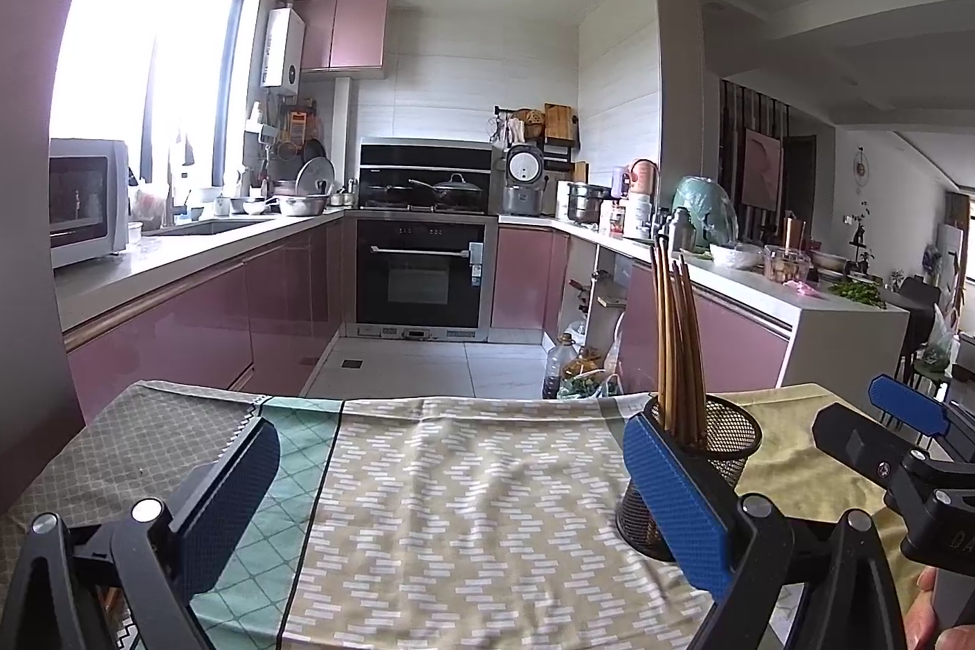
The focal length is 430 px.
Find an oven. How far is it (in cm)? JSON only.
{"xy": [424, 267], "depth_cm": 253.8}
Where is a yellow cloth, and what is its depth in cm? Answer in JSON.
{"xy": [789, 471], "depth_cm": 29.8}
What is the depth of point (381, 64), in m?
2.464
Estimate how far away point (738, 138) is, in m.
3.025
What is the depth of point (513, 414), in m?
0.422
